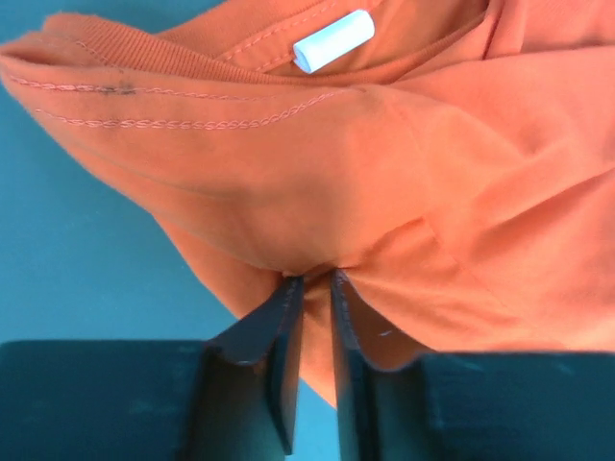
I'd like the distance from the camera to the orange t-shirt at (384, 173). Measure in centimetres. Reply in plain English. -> Along the camera's viewing axis, the orange t-shirt at (384, 173) is 12.2cm out.
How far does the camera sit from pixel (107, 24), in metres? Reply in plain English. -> Seen from the camera, pixel (107, 24) lies at a depth of 0.102m.
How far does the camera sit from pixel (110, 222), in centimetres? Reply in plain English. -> Measured from the camera, pixel (110, 222) is 12.8cm away.
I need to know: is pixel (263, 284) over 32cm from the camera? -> No
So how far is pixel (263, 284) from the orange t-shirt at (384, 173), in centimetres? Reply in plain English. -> The straight-line distance between pixel (263, 284) and the orange t-shirt at (384, 173) is 5.6cm.
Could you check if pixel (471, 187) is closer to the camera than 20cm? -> Yes
